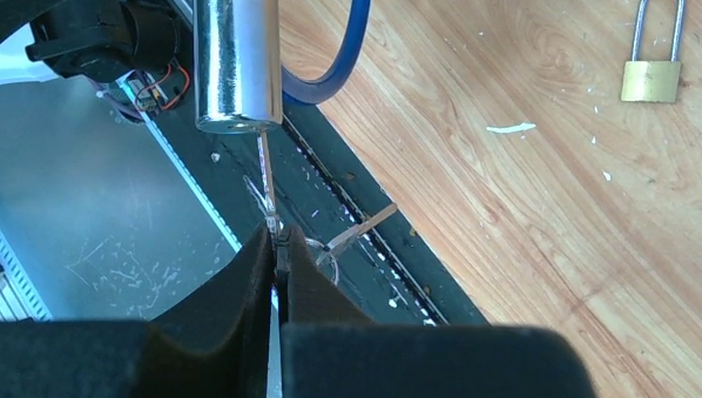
Where along the depth axis is pixel (x=337, y=305), counting from the camera, in cm? Answer: approx. 8.9 centimeters
pixel (x=366, y=156) vs pixel (x=44, y=332), which is further away Answer: pixel (x=366, y=156)
quick check: pixel (x=555, y=170) or pixel (x=65, y=222) closer to cam? Answer: pixel (x=555, y=170)
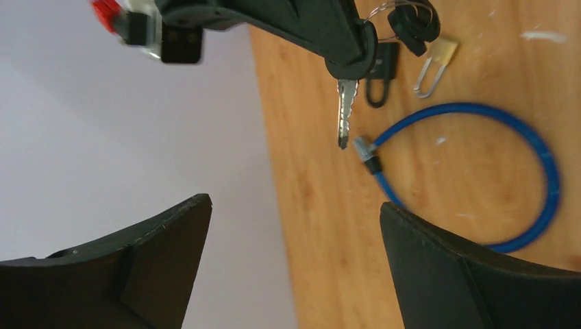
Where along the depth axis is pixel (x=92, y=62), counting from the camera, in cm? Answer: approx. 59.3 centimeters
pixel (x=520, y=64) vs pixel (x=57, y=35), which is further away Answer: pixel (x=57, y=35)
quick check: pixel (x=244, y=53) or pixel (x=114, y=192) closer to cam? Answer: pixel (x=114, y=192)
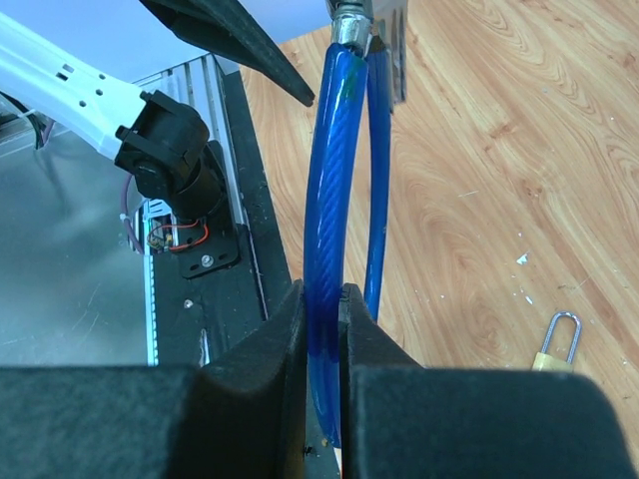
Where along the depth axis is pixel (x=166, y=39), counting from the camera, in cm? Answer: approx. 68.4 centimeters
pixel (x=220, y=86) vs pixel (x=543, y=437), which is further away Answer: pixel (x=220, y=86)
quick check: pixel (x=153, y=349) or pixel (x=421, y=107) closer to cam? Answer: pixel (x=153, y=349)
